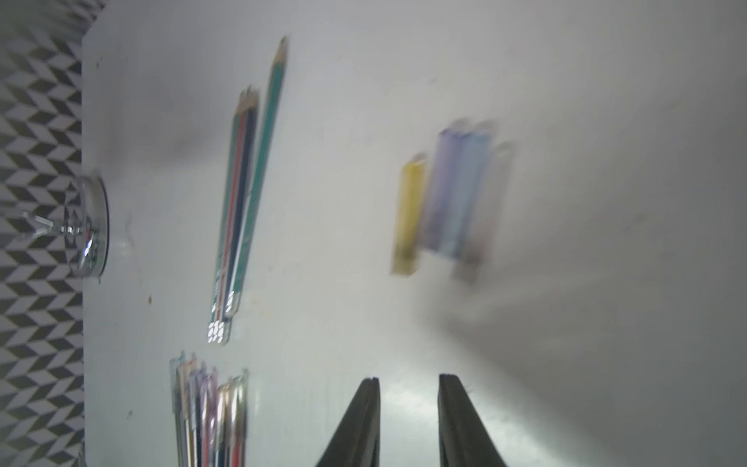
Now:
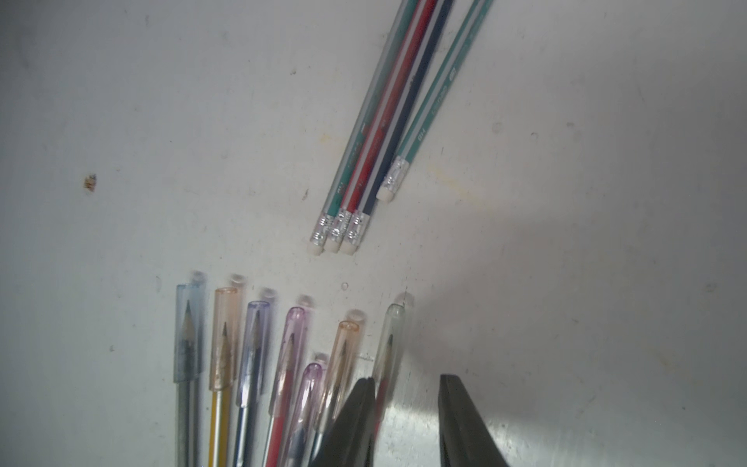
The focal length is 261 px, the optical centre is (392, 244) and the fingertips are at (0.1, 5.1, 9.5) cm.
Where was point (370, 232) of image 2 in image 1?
[231, 332]
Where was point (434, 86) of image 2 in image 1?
[242, 247]
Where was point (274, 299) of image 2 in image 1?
[205, 368]
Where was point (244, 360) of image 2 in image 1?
[193, 403]
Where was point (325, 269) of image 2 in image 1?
[218, 353]
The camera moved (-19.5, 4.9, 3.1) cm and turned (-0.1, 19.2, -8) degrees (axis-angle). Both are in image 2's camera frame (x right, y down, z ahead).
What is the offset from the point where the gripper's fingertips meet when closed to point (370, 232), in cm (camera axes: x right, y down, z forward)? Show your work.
Same point in image 1: (231, 332)
Lens distortion: small
With the camera's turn undone = (231, 332) rotated by (0.1, -19.2, 8) degrees = (54, 324)
Shift in x = 54 - 370 = -316 px
Pixels from centre = 54 - 392 = -338 px
Depth = (focal length × move right - pixels from centre × move ahead) / shift = (261 × (-19.5) - (-338) × 3.1) / (-316) = (-5089.5 - (-1047.8)) / (-316) = -4041.7 / (-316) = 12.8 cm
Right of the camera = (x - centre x) × depth / focal length = (370 - 392) × 12.8 / 261 = -1.1 cm
Down from the camera = (y - centre y) × depth / focal length = (232 - 244) × 12.8 / 261 = -0.6 cm
Offset = (right, down, depth) - fingertips = (-1.1, -0.6, 12.8) - (0.1, 5.1, 9.5) = (-1.2, -5.7, 3.3) cm
If I closed now, would that point be between the fingertips? no
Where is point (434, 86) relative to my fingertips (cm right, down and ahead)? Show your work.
Same point in image 1: (242, 247)
Lens distortion: small
With the camera's turn undone = (242, 247) rotated by (0.1, -19.2, 8) degrees = (93, 212)
Shift in x = 93 - 434 = -341 px
Pixels from centre = 93 - 392 = -299 px
Depth = (focal length × move right - pixels from centre × move ahead) / shift = (261 × (-19.5) - (-299) × 3.1) / (-341) = (-5089.5 - (-926.9)) / (-341) = -4162.6 / (-341) = 12.2 cm
Right of the camera ≈ 2.0 cm
Down from the camera ≈ -6.9 cm
Offset = (right, down, depth) - fingertips = (2.0, -6.9, 12.2) - (0.1, 5.1, 9.5) = (1.9, -12.0, 2.7) cm
If I closed now, would that point be between the fingertips? no
